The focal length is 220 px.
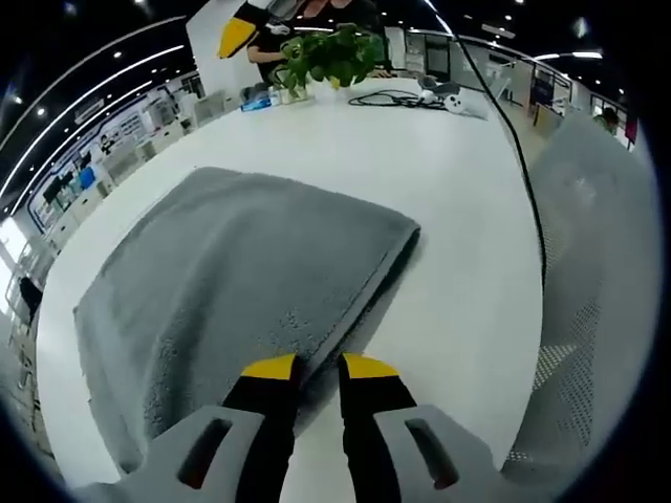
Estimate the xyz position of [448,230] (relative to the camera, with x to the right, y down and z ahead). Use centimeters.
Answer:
(11.0, -2.4, 18.4)

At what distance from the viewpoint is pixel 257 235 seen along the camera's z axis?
0.633ft

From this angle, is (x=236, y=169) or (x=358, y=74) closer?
(x=236, y=169)

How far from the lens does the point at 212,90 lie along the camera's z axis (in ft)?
7.336

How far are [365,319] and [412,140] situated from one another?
0.323 metres

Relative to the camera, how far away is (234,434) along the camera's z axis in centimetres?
4.6

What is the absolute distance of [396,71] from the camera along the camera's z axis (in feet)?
7.505

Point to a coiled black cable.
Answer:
(393, 97)

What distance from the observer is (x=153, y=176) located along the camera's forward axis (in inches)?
18.38

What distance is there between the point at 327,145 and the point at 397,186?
170mm

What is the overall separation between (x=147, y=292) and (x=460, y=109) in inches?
29.79

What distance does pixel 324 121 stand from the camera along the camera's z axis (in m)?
0.454

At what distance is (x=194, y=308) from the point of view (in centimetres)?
14.6

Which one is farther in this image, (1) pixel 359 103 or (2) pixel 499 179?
(1) pixel 359 103

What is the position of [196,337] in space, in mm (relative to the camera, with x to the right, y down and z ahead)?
(-96, 59, 133)

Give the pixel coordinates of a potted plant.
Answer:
(330, 55)

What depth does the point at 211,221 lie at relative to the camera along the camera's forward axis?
22.0 centimetres

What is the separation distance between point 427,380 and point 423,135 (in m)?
0.395

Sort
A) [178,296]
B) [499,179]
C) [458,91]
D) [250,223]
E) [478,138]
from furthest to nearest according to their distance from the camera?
[458,91] > [478,138] > [499,179] > [250,223] > [178,296]
